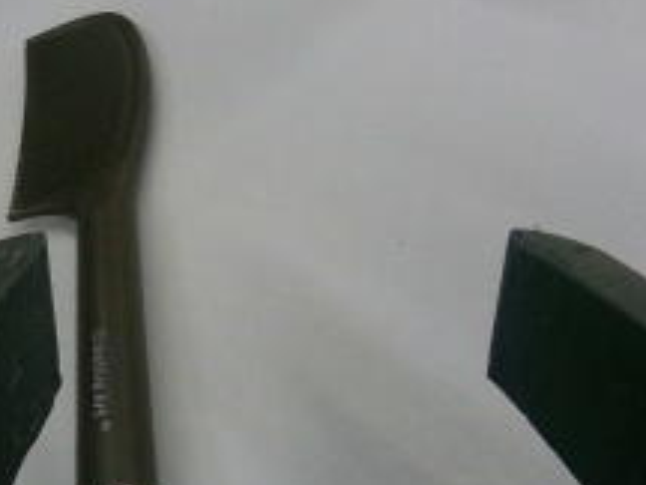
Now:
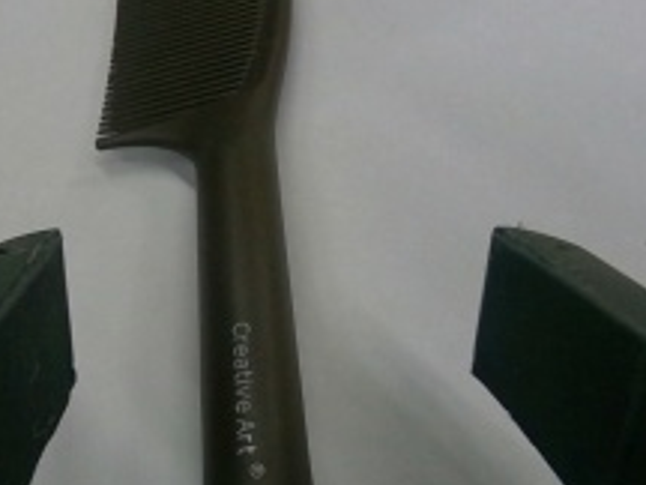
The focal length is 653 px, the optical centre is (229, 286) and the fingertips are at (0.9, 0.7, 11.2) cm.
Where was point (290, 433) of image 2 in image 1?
[137, 402]
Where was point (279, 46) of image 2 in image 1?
[140, 130]
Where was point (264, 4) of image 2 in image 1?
[129, 99]
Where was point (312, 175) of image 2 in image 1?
[167, 223]
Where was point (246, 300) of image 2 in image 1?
[105, 315]
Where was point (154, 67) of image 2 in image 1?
[48, 155]
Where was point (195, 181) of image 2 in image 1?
[76, 237]
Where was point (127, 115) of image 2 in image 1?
[29, 193]
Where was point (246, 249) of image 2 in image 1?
[106, 280]
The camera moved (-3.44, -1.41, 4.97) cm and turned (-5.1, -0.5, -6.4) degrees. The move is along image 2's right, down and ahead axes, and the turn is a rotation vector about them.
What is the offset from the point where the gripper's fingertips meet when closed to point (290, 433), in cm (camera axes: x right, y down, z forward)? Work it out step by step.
In image 1: (137, 402)
Lens distortion: small
Corrected for the turn = (137, 402) rotated by (5.1, 0.5, 6.4) degrees = (135, 332)
Disparity in x = 135 - 290 = -155 px
Pixels from centre = 135 - 229 = -94 px
Depth = (focal length * move right - pixels from centre * move ahead) / disparity = (653 * (-3.44) - (-94) * 4.97) / (-155) = (-2246.32 - (-467.18)) / (-155) = -1779.14 / (-155) = 11.5 cm
Right of the camera = (x - centre x) * depth / focal length = (290 - 229) * 11.5 / 653 = 1.1 cm
Down from the camera = (y - centre y) * depth / focal length = (433 - 286) * 11.5 / 653 = 2.6 cm
From the fingertips = (right, down, depth) - fingertips = (1.1, 2.6, 11.5) - (0.9, 0.7, 11.2) = (0.2, 1.9, 0.3) cm
Is that point where the fingertips would close? no
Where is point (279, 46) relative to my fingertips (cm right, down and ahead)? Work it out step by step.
In image 1: (140, 130)
Lens distortion: small
Corrected for the turn = (140, 130) rotated by (5.1, 0.5, 6.4) degrees = (165, 58)
Disparity in x = 165 - 279 = -114 px
Pixels from centre = 165 - 229 = -64 px
Depth = (focal length * move right - pixels from centre * move ahead) / disparity = (653 * (-3.44) - (-64) * 4.97) / (-114) = (-2246.32 - (-318.08)) / (-114) = -1928.24 / (-114) = 16.9 cm
Right of the camera = (x - centre x) * depth / focal length = (279 - 229) * 16.9 / 653 = 1.3 cm
Down from the camera = (y - centre y) * depth / focal length = (46 - 286) * 16.9 / 653 = -6.2 cm
From the fingertips = (right, down, depth) - fingertips = (1.3, -6.2, 16.9) - (0.9, 0.7, 11.2) = (0.4, -6.9, 5.7) cm
Is that point where the fingertips would close? no
